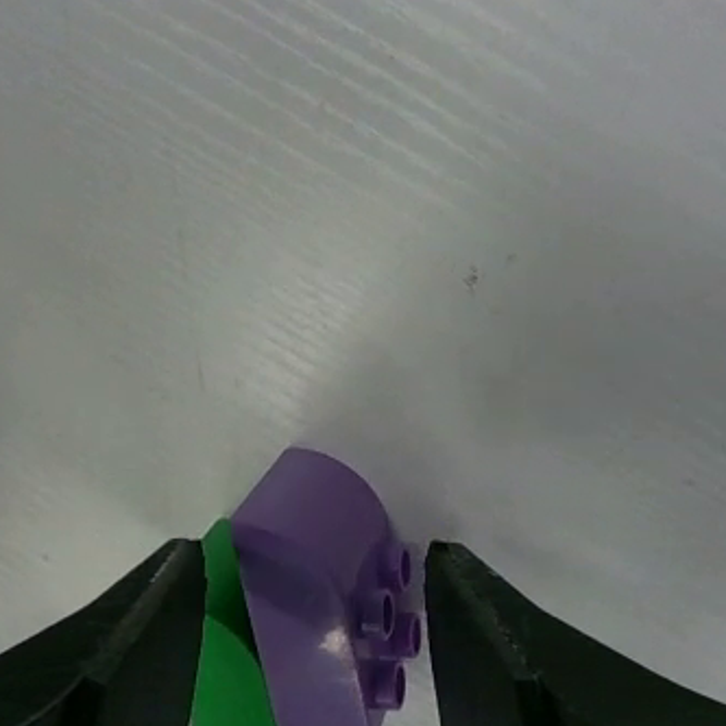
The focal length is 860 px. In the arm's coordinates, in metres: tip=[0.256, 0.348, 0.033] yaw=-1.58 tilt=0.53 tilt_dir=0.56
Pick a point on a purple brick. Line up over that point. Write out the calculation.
Purple brick: at (319, 626)
Where the gripper would land: (310, 559)
Gap right in the picture ~ 0.002 m
Gap up in the picture ~ -0.012 m
Picture right, in the arm's axes = (cos(yaw), sin(yaw)) = (cos(-1.58), sin(-1.58)) = (-0.009, -1.000)
Picture up, in the arm's axes = (-sin(yaw), cos(yaw)) = (1.000, -0.009)
Move = gap right * picture right + gap up * picture up = 0.002 * (-0.009, -1.000) + (-0.012) * (1.000, -0.009) = (-0.012, -0.002) m
Goal = tip + move = (0.256, 0.348) + (-0.012, -0.002) = (0.244, 0.346) m
Distance to move = sqrt((-0.012)**2 + (-0.002)**2) = 0.012 m
Lined up before the move (within 0.02 m)? 0.012 < 0.02, so yes
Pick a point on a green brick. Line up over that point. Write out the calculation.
Green brick: at (225, 724)
Where the gripper would land: (310, 559)
Gap right in the picture ~ -0.018 m
Gap up in the picture ~ -0.040 m
Picture right, in the arm's axes = (cos(yaw), sin(yaw)) = (cos(-1.58), sin(-1.58)) = (-0.009, -1.000)
Picture up, in the arm's axes = (-sin(yaw), cos(yaw)) = (1.000, -0.009)
Move = gap right * picture right + gap up * picture up = -0.018 * (-0.009, -1.000) + (-0.040) * (1.000, -0.009) = (-0.040, 0.018) m
Goal = tip + move = (0.256, 0.348) + (-0.040, 0.018) = (0.216, 0.366) m
Distance to move = sqrt((-0.040)**2 + 0.018**2) = 0.044 m
Lined up before the move (within 0.02 m)? 0.044 >= 0.02, so no
